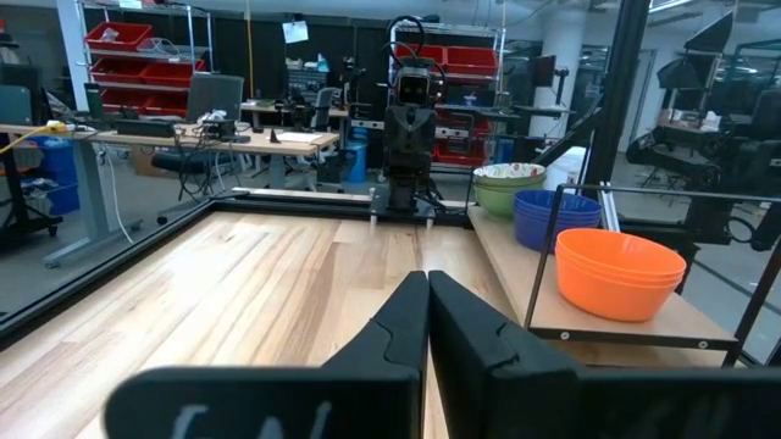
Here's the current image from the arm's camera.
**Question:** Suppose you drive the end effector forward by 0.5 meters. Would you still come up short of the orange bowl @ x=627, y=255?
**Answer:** No

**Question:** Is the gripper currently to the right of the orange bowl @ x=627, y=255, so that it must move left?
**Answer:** No

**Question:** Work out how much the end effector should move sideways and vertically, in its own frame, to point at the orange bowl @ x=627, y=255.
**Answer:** Right 0.261 meters, then down 0.135 meters

